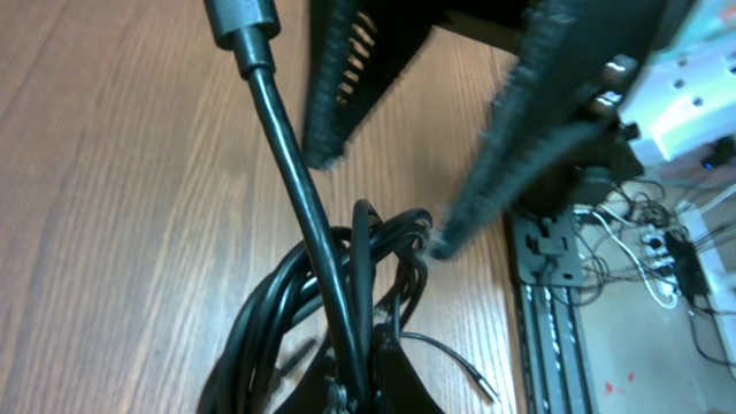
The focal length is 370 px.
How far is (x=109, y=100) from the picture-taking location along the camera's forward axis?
43.8cm

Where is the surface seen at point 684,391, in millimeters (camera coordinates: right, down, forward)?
(1049, 612, 1231)

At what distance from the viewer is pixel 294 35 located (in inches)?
20.03

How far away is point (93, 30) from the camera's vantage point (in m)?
0.48

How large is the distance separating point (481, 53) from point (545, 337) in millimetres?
387

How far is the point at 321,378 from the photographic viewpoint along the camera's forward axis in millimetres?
65

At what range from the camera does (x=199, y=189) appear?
1.331 feet

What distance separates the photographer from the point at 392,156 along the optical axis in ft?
1.47

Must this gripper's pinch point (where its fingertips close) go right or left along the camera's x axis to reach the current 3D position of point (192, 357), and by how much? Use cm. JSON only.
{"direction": "left", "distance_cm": 16.1}

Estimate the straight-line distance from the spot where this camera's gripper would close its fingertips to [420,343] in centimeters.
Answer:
29.5

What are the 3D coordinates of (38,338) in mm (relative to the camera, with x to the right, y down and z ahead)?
(-297, 118, 333)

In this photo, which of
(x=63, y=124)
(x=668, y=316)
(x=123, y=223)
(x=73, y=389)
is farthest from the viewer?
(x=668, y=316)

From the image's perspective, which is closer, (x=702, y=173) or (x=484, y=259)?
(x=484, y=259)

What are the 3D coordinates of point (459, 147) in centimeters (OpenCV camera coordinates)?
(11.2, -7.4, 46.4)

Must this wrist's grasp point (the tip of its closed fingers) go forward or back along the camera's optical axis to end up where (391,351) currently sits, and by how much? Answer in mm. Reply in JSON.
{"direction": "back", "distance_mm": 20}

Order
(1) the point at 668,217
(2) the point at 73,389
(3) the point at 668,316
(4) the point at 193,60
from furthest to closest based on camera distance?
(1) the point at 668,217 → (3) the point at 668,316 → (4) the point at 193,60 → (2) the point at 73,389

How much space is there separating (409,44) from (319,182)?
291 millimetres

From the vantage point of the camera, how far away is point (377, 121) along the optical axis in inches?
18.36

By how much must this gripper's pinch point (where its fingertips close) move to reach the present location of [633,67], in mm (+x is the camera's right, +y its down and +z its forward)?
(70, -70, 2)

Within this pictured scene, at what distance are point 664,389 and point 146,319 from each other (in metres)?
1.56

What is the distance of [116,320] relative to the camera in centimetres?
34.6

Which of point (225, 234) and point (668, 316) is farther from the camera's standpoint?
point (668, 316)

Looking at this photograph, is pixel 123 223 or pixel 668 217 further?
pixel 668 217

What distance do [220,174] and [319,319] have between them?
19.4 cm

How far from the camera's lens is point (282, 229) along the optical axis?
0.40 metres

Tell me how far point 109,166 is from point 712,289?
182.7 centimetres

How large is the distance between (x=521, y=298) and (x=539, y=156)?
0.31 m
